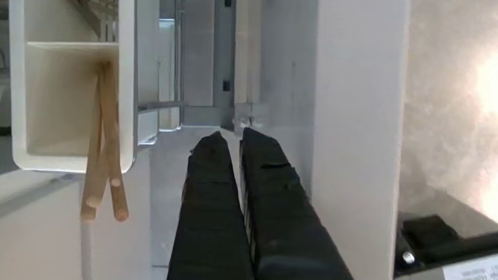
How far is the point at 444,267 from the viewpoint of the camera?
0.647m

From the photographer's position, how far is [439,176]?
0.853 meters

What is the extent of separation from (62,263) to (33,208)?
0.247ft

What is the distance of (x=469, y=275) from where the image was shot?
2.111ft

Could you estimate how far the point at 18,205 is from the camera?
0.331 metres

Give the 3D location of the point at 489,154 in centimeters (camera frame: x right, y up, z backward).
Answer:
(40.0, -2.8, -85.4)

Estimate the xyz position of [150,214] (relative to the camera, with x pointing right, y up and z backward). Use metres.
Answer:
(-0.162, -0.121, -0.754)

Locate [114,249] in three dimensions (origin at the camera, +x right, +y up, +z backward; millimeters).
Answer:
(-164, -133, -559)

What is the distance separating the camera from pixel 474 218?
868 millimetres

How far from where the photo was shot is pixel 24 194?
34.9cm

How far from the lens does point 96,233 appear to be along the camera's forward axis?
0.497m

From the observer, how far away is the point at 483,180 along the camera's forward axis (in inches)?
33.88

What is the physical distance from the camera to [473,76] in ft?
2.750
